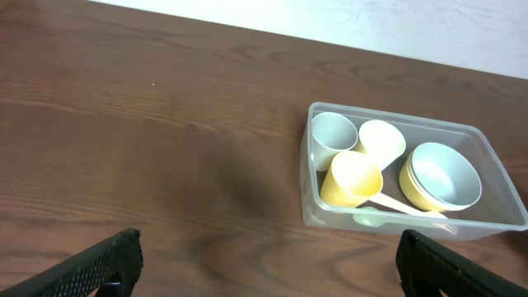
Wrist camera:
if the hand moves 50 centimeters straight ahead, does it still fall short of the yellow cup at (345, 194)
A) Yes
B) No
B)

Sideways, where's the yellow cup at (345, 194) compared to the fingertips?
A) 10.8 centimeters right
B) 10.8 centimeters left
A)

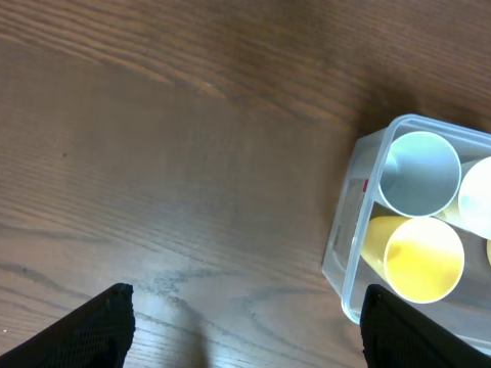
if the hand moves 10 centimeters straight ahead, does it still fall short of the yellow cup at (411, 251)
A) No
B) Yes
B)

Sideways, where's the yellow cup at (411, 251) compared to the fingertips?
A) 16.6 centimeters right
B) 16.6 centimeters left
A)

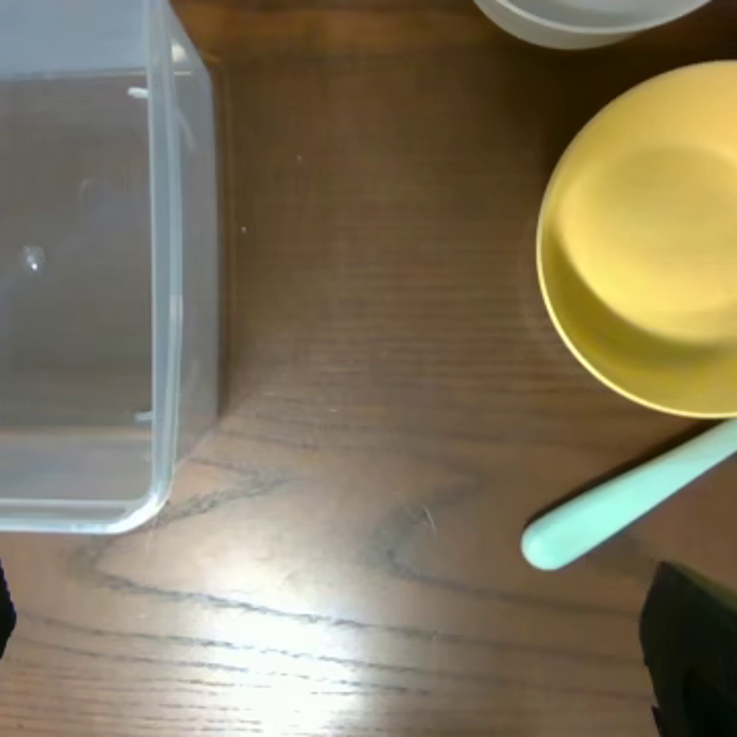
if the hand moves 9 centimeters straight ahead, does it still fall short of the yellow bowl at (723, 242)
A) No
B) Yes
B)

Sideways, where's the light blue-green spoon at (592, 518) compared to the fingertips?
A) 11.4 centimeters left
B) 11.4 centimeters right
B)

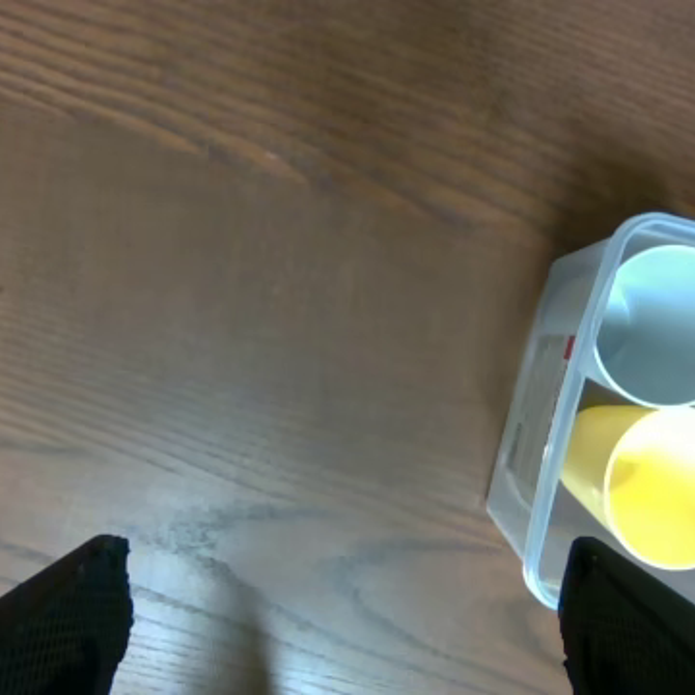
if the hand moves 13 centimeters straight ahead, does it still fall short of the yellow cup at (661, 475)
A) No
B) Yes
B)

Sideways, where's the yellow cup at (661, 475) compared to the fingertips?
A) 16.8 centimeters left
B) 16.8 centimeters right
B)

